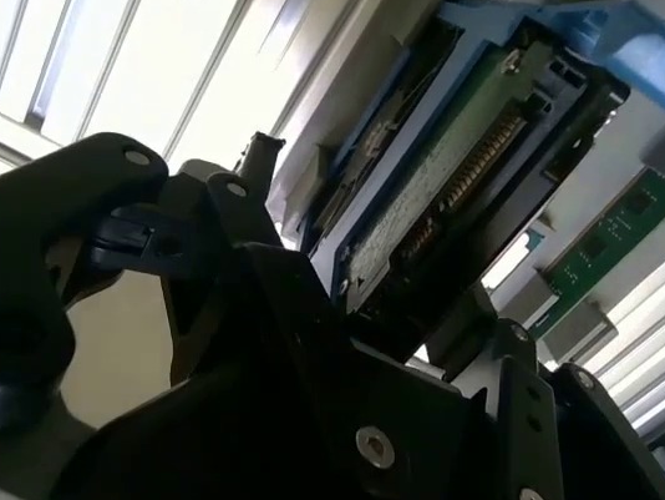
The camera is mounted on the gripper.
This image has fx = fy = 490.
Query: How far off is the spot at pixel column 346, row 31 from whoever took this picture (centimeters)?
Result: 21.4 cm
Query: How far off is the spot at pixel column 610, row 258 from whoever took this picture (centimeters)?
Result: 23.9 cm
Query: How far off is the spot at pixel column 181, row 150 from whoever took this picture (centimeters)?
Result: 24.3 cm
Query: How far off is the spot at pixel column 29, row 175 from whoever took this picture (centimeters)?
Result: 7.9 cm
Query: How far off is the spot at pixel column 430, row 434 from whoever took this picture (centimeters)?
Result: 7.6 cm
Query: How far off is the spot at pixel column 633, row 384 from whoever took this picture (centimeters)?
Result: 32.7 cm
